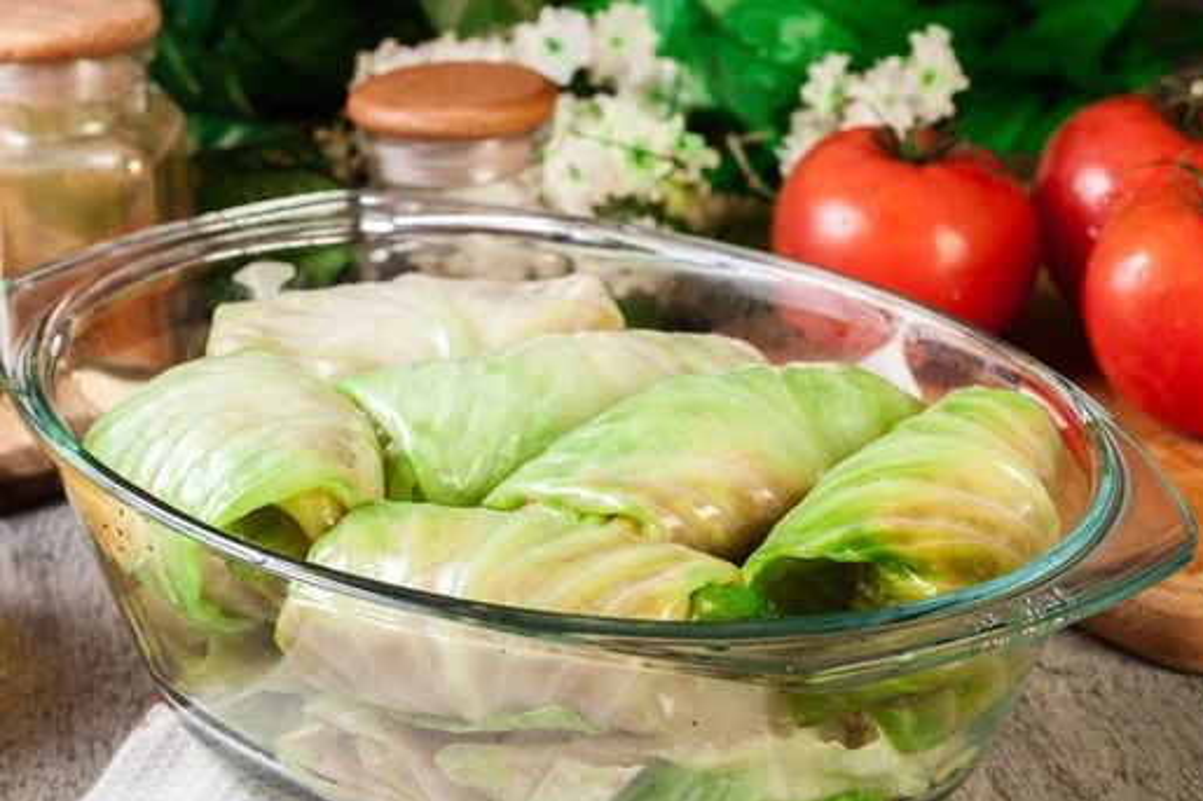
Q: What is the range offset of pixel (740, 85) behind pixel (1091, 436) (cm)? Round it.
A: 29
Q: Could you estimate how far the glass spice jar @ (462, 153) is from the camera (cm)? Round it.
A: 79
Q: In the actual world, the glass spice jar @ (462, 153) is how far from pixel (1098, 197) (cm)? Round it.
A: 19
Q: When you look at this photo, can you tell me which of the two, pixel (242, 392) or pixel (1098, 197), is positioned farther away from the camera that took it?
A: pixel (1098, 197)
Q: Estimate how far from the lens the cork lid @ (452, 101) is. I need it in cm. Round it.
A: 78
